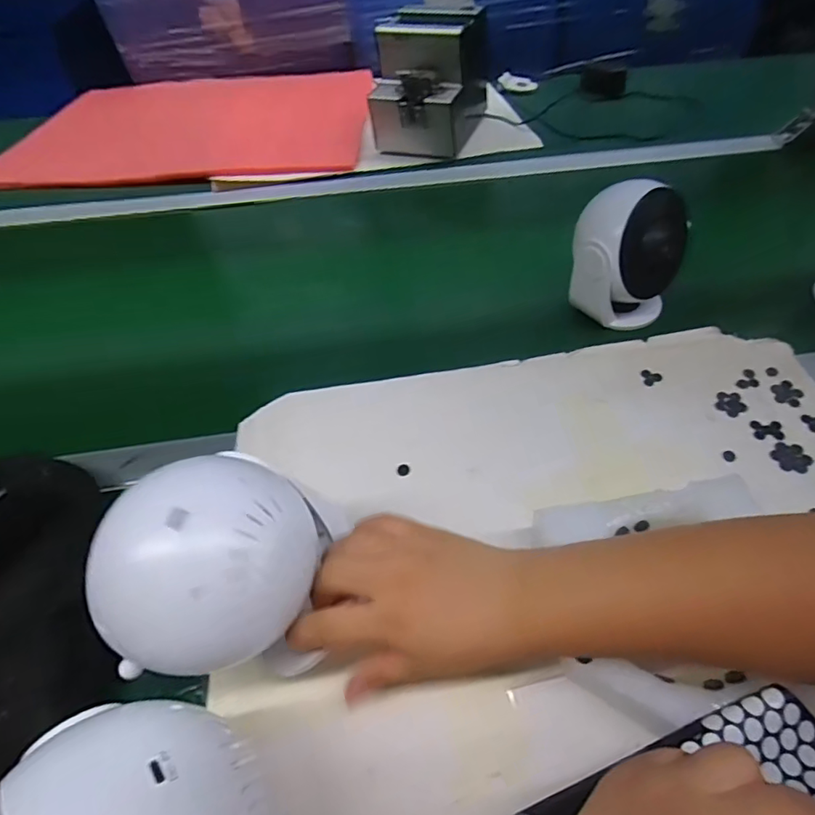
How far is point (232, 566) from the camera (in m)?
0.226
